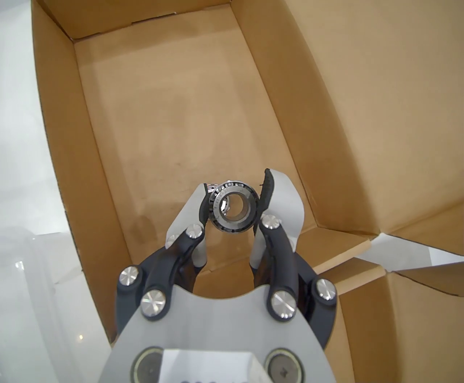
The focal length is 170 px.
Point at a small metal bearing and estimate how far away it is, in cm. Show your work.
Pixel: (239, 223)
Endpoints: (232, 232), (234, 181)
Span in pixels = sqrt((234 - 232)^2 + (232 - 181)^2) = 51 px
True span ≈ 3.6 cm
Depth = focal length * true span / span in pixels = 170 * 3.6 / 51 = 12.0 cm
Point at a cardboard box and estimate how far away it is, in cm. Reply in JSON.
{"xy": [340, 96], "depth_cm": 13.3}
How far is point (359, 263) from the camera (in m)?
0.132
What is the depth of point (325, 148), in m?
0.149
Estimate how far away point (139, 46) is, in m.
0.189
